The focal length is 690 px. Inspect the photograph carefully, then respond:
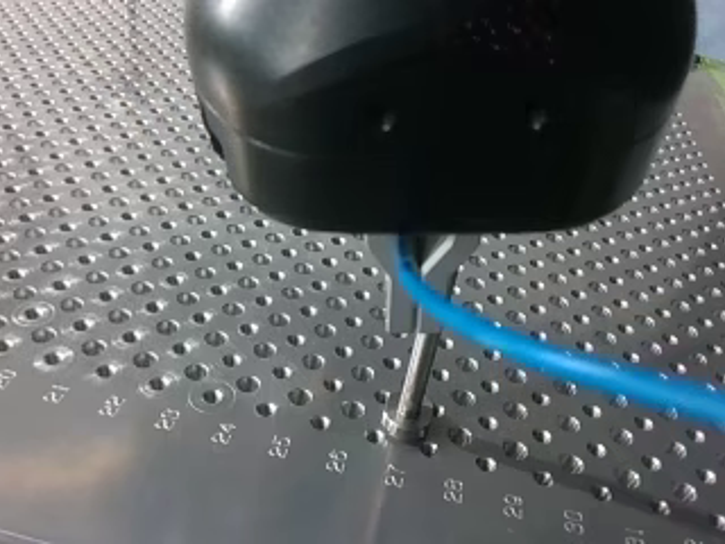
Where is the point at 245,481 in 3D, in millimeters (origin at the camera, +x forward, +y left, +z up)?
(219, 37, -67)

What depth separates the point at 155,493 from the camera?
0.691 feet

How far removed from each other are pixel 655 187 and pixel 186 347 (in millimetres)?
328

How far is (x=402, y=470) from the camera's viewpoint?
0.23 m

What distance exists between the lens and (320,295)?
0.30 m

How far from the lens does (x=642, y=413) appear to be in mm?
272

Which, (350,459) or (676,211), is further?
(676,211)

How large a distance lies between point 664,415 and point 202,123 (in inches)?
12.20

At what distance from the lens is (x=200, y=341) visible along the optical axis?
0.27 meters

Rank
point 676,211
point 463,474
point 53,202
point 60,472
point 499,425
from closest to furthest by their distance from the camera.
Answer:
point 60,472
point 463,474
point 499,425
point 53,202
point 676,211

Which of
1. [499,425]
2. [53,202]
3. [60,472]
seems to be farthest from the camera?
[53,202]

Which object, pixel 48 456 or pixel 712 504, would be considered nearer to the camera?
pixel 48 456

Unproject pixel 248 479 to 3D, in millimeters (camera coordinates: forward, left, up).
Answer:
(220, 37, -67)

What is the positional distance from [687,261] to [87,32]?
45.5cm

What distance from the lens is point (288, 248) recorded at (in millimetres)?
333

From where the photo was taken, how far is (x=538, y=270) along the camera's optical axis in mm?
346

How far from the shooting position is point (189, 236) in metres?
0.33

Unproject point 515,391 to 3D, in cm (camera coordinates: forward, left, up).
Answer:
(27.1, -6.1, -4.7)

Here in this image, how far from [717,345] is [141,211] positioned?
27.9cm

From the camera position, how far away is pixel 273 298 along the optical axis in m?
0.30

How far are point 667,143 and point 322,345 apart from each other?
36.1 centimetres

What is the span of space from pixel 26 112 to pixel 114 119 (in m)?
0.05

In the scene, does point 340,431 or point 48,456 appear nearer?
point 48,456
